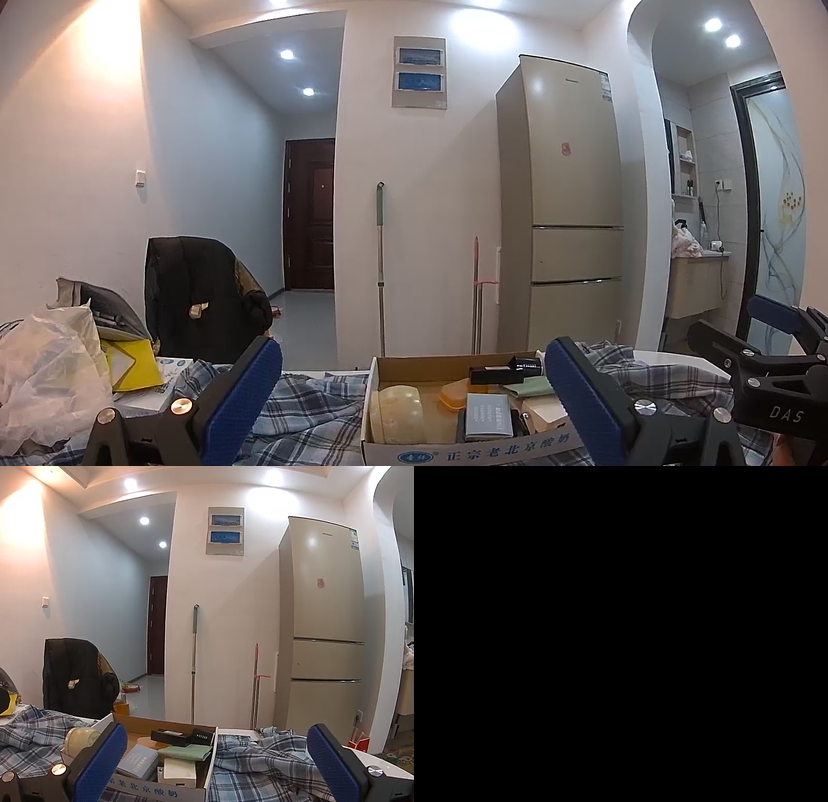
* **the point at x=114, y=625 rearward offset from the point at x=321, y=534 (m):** 2.00
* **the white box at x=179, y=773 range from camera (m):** 0.24
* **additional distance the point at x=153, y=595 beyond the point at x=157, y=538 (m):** 1.31
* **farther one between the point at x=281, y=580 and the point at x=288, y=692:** point at x=281, y=580
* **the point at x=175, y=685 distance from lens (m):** 1.75
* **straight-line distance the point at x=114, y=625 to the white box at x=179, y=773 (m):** 3.25
